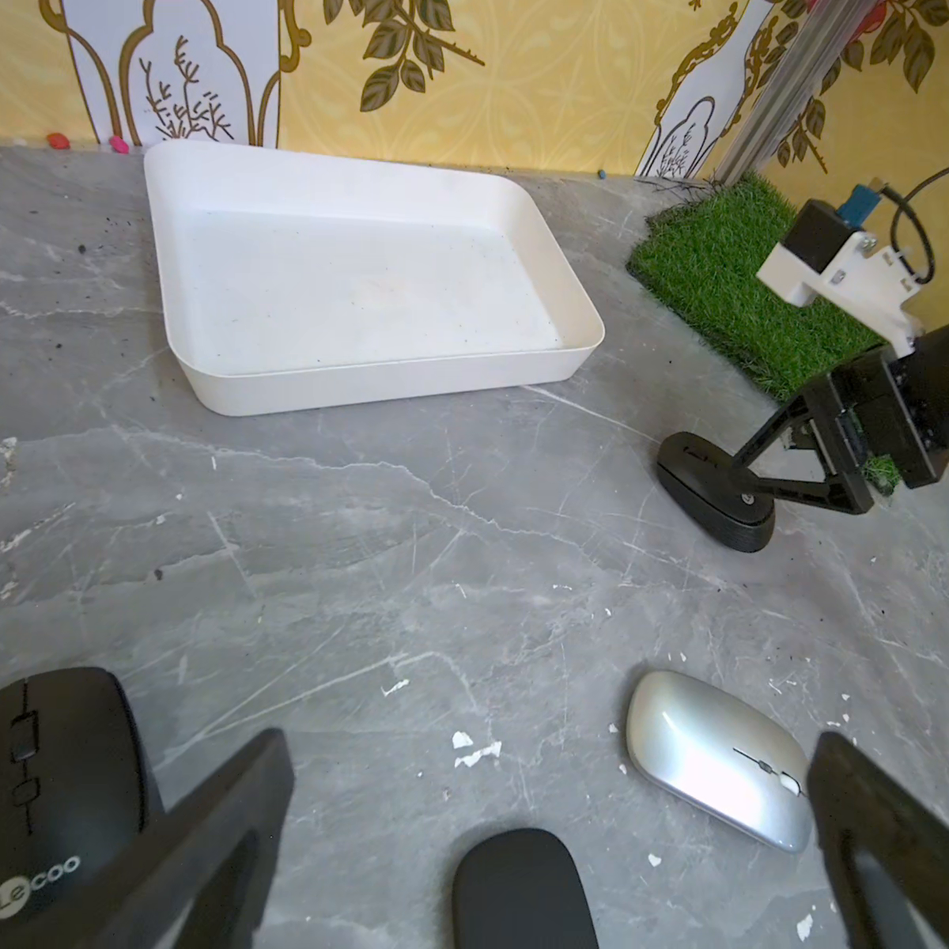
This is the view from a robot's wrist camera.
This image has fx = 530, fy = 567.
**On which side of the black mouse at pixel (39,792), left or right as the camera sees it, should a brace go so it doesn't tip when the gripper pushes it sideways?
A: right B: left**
B

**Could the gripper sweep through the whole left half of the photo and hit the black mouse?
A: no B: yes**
B

